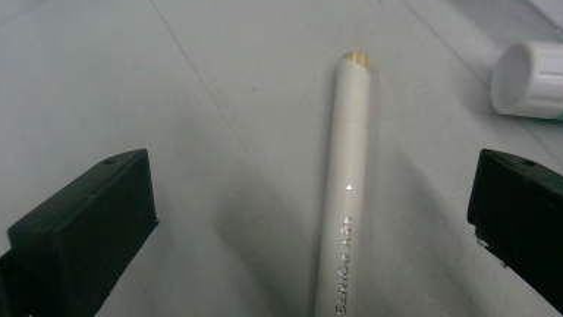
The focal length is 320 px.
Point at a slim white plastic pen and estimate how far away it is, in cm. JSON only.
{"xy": [346, 185], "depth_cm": 10.5}
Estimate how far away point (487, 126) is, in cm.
11.8
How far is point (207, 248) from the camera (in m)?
0.114
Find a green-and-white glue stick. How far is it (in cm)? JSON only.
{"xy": [546, 81], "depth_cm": 9.7}
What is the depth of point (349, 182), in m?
0.105
